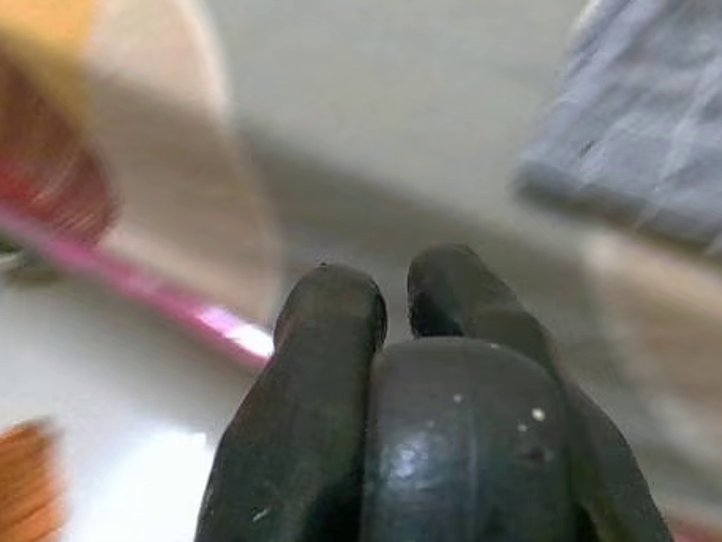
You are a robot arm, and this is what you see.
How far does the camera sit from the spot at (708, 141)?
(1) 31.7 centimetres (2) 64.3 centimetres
1
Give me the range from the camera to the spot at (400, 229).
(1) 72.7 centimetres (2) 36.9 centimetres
2
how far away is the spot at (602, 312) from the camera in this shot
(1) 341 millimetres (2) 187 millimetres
1
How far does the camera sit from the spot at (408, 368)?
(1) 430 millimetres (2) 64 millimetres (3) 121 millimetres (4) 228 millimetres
2
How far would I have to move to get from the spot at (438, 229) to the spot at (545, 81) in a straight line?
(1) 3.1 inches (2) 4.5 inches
2
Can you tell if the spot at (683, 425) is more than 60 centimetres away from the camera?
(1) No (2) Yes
1
